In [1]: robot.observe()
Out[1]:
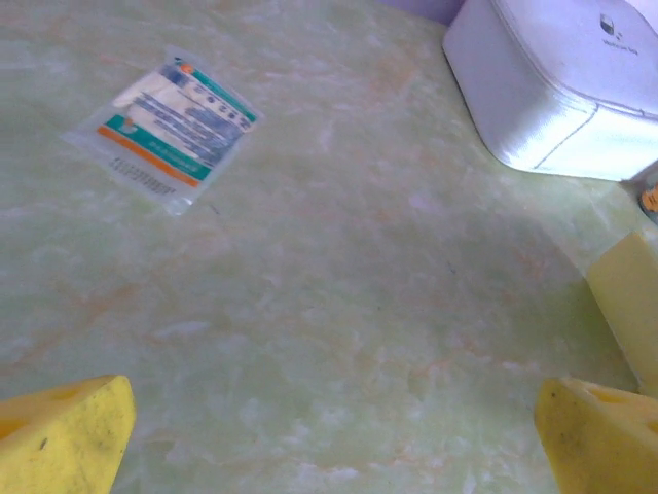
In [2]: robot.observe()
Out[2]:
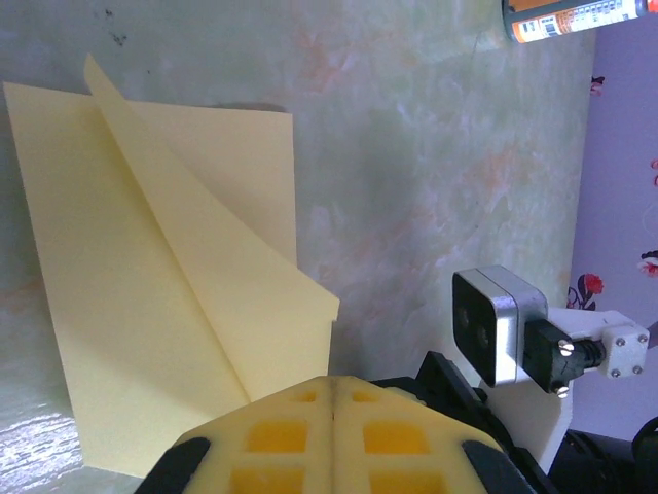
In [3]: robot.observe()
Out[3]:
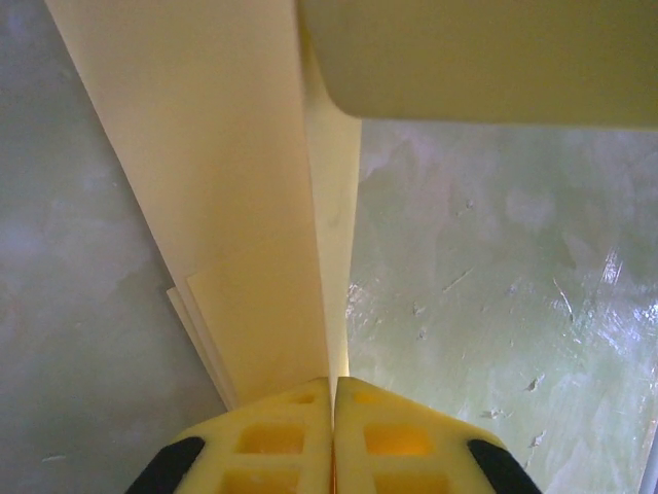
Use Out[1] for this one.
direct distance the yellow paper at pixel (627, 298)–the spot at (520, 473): 18 cm
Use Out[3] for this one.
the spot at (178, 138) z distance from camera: 8 cm
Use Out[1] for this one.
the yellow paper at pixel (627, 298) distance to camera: 33 cm
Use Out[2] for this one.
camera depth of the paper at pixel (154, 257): 13 cm
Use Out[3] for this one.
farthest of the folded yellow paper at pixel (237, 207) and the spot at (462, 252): the spot at (462, 252)
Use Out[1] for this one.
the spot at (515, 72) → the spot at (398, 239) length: 20 cm
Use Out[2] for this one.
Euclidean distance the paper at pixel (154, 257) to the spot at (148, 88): 5 cm
